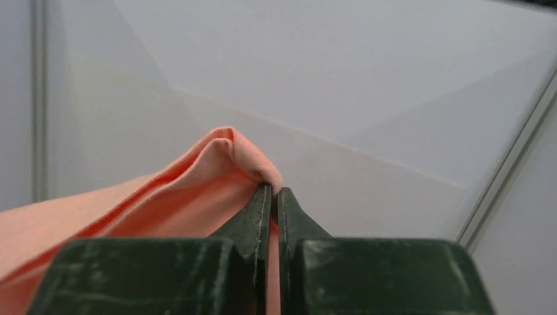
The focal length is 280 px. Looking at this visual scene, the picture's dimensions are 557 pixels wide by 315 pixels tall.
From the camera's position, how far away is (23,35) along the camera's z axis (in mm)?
752

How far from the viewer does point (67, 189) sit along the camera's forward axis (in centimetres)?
90.9

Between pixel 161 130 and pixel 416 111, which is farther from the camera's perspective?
pixel 161 130

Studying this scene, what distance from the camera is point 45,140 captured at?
88.2 centimetres

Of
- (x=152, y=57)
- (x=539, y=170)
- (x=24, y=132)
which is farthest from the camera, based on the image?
(x=24, y=132)

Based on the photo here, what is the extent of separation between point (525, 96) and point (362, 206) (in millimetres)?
399

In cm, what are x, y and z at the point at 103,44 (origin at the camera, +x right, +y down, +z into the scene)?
(-47.5, -30.6, 75.6)

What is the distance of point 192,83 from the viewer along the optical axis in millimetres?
720

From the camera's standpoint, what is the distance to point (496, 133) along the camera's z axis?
0.589 meters

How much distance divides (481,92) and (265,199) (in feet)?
2.109

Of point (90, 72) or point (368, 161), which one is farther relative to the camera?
point (90, 72)

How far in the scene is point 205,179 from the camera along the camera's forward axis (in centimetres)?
15.9

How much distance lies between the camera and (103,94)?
791mm

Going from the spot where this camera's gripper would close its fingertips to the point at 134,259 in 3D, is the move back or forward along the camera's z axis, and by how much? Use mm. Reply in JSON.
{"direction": "back", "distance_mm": 117}

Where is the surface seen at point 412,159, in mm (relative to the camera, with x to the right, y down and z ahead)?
(300, 3, 641)

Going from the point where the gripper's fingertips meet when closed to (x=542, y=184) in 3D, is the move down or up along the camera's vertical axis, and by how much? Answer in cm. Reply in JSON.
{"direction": "down", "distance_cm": 3.8}

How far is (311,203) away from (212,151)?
0.600 meters

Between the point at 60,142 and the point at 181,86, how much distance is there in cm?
47.0

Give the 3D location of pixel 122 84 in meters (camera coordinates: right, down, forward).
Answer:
(-0.430, -0.203, 0.769)

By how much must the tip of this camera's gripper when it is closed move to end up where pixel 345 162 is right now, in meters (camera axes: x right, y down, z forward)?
(0.160, -0.008, 0.529)

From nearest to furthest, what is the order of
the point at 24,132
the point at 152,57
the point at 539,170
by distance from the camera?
1. the point at 539,170
2. the point at 152,57
3. the point at 24,132

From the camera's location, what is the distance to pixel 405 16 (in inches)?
22.85

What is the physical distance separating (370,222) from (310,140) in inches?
9.93

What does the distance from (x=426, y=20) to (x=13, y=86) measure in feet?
3.446

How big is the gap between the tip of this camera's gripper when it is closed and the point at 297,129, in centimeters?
54.6

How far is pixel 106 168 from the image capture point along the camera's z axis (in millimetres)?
851
